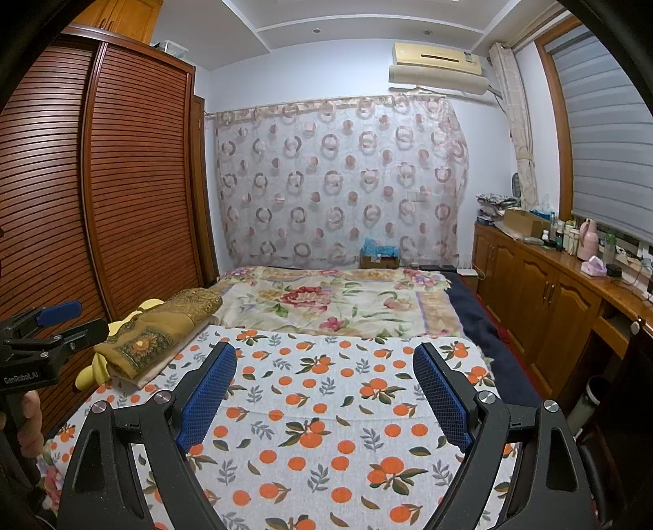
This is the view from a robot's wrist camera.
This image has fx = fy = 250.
The surface at (481, 265) is at a depth of 1.8 metres.
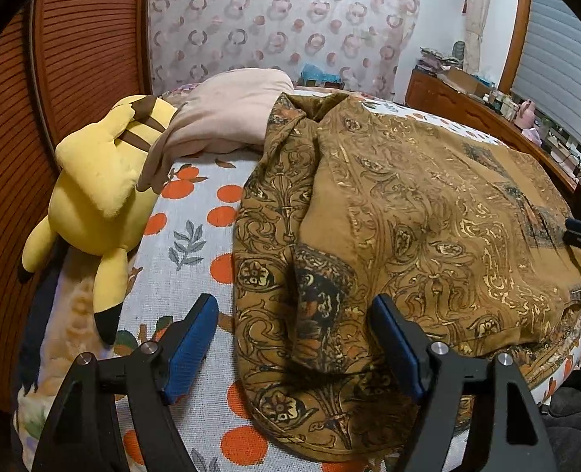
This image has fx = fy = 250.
The surface at (227, 167) is at a depth of 0.2 metres.
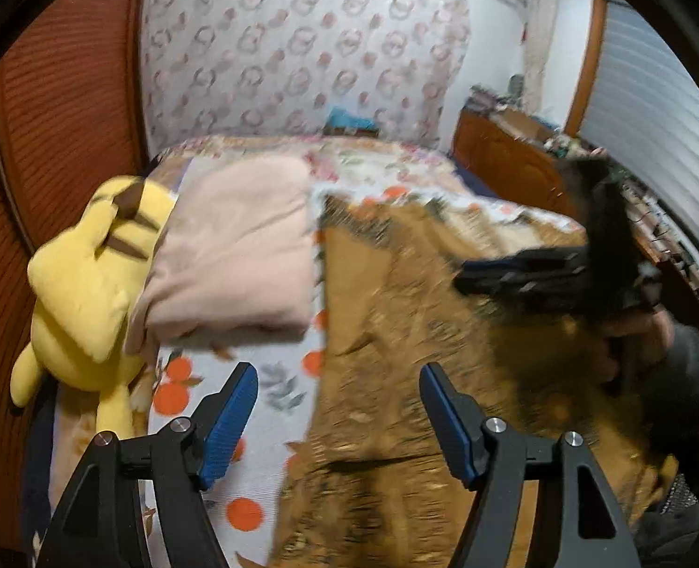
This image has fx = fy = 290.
The wooden dresser at (504, 155) is at a depth of 1.6 metres.
